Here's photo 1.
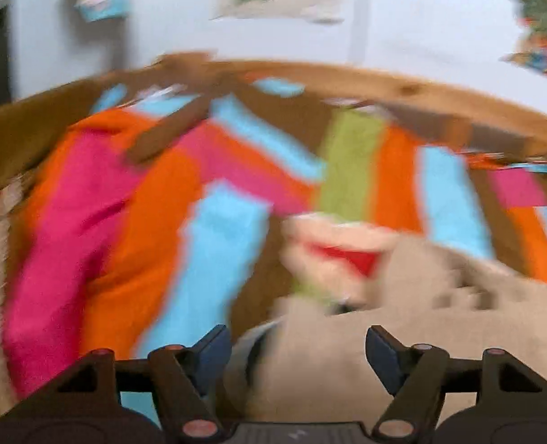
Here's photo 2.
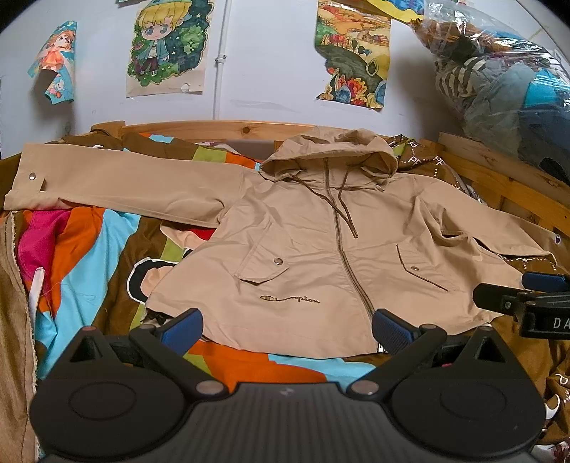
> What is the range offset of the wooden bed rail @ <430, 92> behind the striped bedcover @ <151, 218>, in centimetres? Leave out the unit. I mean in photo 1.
28.0
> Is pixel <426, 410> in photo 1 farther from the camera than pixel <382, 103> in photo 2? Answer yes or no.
No
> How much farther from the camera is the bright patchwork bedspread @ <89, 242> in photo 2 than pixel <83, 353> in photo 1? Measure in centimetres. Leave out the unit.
11.7
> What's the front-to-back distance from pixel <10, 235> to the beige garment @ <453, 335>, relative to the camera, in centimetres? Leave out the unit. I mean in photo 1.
4.5
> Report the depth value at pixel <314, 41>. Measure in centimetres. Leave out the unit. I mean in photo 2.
64.2
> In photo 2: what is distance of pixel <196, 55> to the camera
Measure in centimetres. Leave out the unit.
61.7
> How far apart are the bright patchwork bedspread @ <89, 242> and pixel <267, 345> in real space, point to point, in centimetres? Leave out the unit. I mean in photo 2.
27.4
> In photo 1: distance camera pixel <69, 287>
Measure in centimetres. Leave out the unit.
17.2
